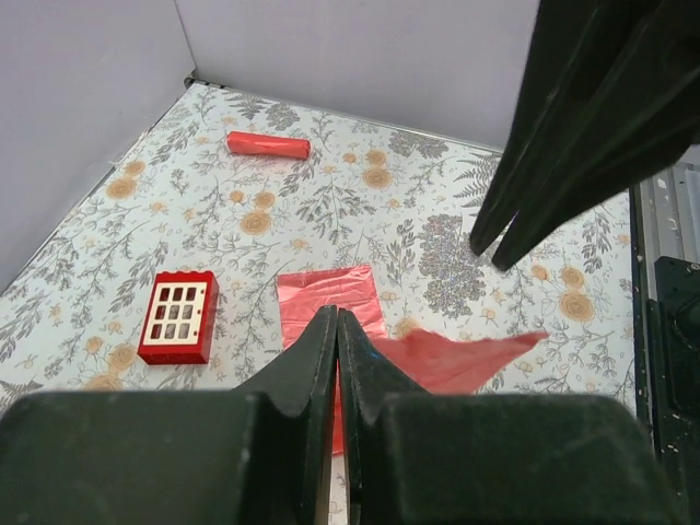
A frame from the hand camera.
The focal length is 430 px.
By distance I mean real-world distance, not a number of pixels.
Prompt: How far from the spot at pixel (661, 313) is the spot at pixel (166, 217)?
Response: Just about 61.9 centimeters.

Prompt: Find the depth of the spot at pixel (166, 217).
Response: The spot at pixel (166, 217) sits about 56.4 centimeters away.

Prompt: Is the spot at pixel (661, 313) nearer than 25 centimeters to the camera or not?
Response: No

